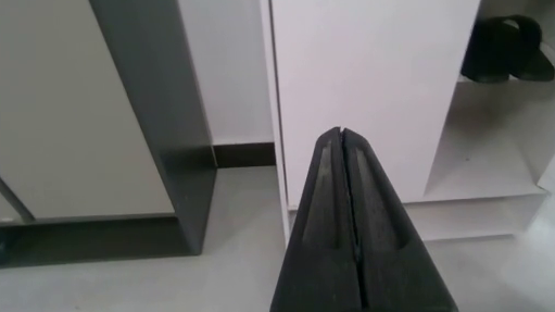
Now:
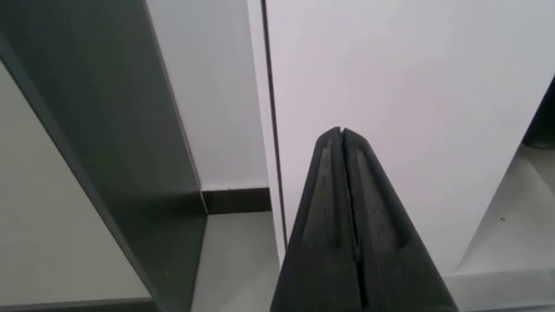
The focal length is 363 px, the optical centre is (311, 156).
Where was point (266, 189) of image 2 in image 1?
[271, 144]
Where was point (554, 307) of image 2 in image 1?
[513, 236]
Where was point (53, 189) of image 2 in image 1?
[110, 104]
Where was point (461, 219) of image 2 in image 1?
[422, 140]
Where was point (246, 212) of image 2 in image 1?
[252, 166]
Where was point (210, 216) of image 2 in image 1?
[219, 170]
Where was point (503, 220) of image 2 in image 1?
[468, 160]
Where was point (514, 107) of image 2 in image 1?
[450, 37]
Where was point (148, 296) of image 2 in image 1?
[173, 212]
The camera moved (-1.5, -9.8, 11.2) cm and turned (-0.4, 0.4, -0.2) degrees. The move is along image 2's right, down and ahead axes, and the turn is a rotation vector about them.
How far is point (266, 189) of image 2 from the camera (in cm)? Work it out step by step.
Same point in image 1: (271, 144)
Lens distortion: small
Corrected for the turn = (271, 144) rotated by (0.4, -0.4, 0.2) degrees = (268, 141)
Parallax in y = 141 - 189 = -48 px
Pixels from centre = 141 - 156 = -15 px
Depth = (focal length * move down - pixels from centre * move ahead) / parallax = (363 * (-9.8) - (-15) * 11.2) / (-48) = (-3557.4 - (-168)) / (-48) = -3389.4 / (-48) = 70.6 cm
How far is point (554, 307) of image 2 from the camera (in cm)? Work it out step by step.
Same point in image 1: (513, 236)
Lens distortion: small
Corrected for the turn = (513, 236) rotated by (0.4, -0.4, 0.2) degrees = (509, 234)
Parallax in y = 234 - 307 = -73 px
Pixels from centre = 234 - 156 = 78 px
Depth = (focal length * move down - pixels from centre * move ahead) / parallax = (363 * (-9.8) - 78 * 11.2) / (-73) = (-3557.4 - 873.6) / (-73) = -4431 / (-73) = 60.7 cm
